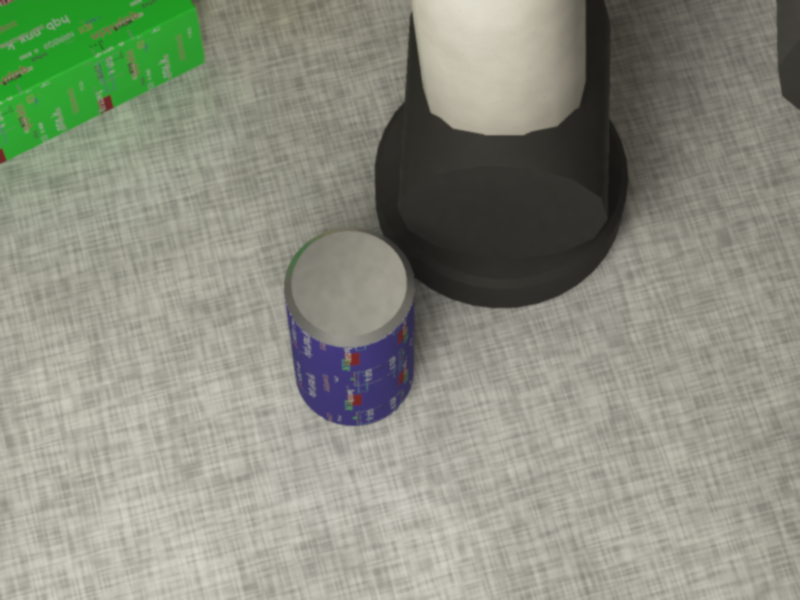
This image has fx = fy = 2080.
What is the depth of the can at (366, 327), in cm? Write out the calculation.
Real size ~ 6.3 cm
Opposite edges: (289, 327), (413, 327)
Apparent size = 413 - 289 = 124 px
Depth = focal length * real size / apparent size = 2080 * 6.3 / 124 = 105.7 cm
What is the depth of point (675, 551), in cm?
111.6
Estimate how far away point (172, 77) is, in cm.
123.2
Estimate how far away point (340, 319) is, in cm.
103.9
